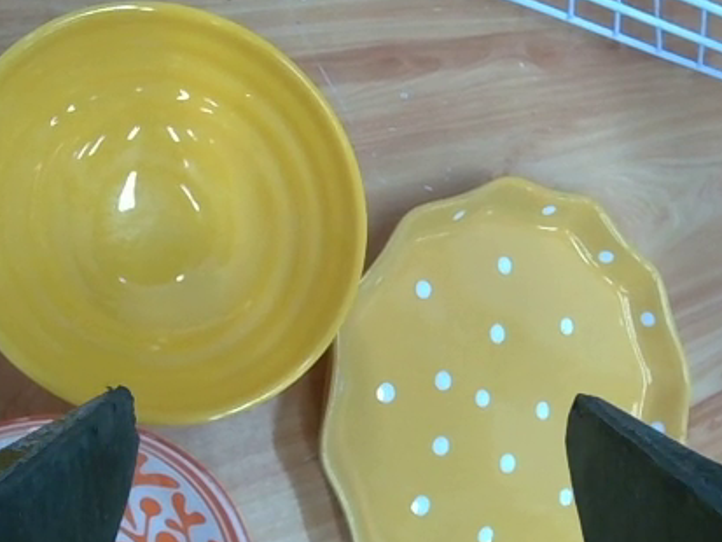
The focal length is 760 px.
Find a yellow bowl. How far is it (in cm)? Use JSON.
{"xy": [156, 194], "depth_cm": 25.0}
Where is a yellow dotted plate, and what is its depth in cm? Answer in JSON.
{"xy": [506, 320], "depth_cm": 32.9}
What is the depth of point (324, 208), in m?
0.256
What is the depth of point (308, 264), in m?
0.256
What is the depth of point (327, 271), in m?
0.254
